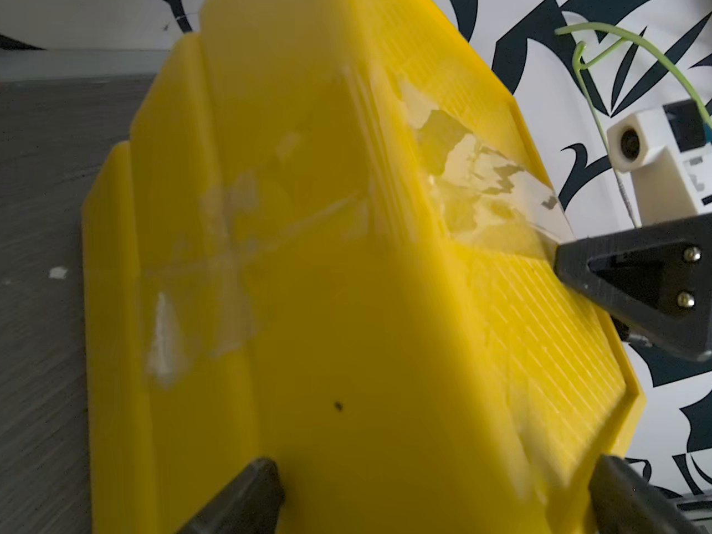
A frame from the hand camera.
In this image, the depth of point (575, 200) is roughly 51 centimetres.
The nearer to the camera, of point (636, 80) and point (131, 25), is point (131, 25).
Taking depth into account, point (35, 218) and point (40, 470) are 13 centimetres apart.
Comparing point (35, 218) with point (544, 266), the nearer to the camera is point (544, 266).
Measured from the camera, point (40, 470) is 21 centimetres away.
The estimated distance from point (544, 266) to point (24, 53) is 36 centimetres.
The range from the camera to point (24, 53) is 30 centimetres.
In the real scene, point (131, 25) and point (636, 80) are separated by 54 centimetres, point to point.
